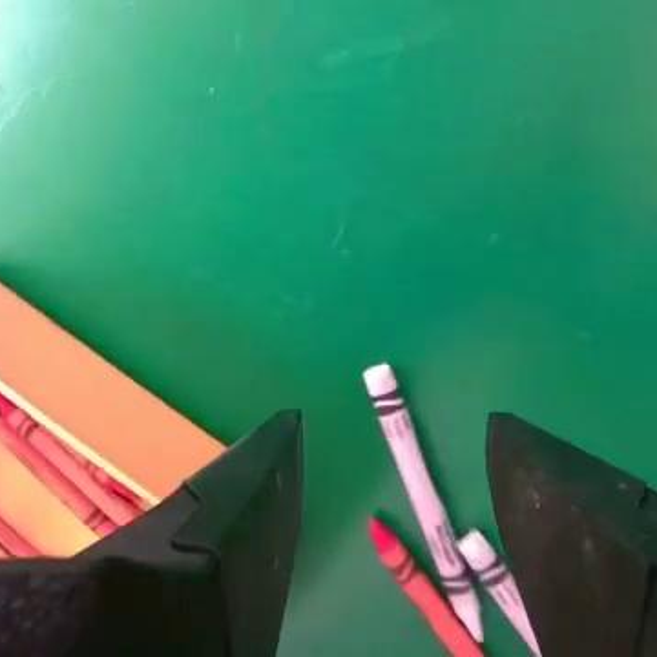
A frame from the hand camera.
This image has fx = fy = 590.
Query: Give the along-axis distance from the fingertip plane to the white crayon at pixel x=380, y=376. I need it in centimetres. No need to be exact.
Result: 7
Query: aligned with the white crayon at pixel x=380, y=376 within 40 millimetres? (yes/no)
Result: Yes
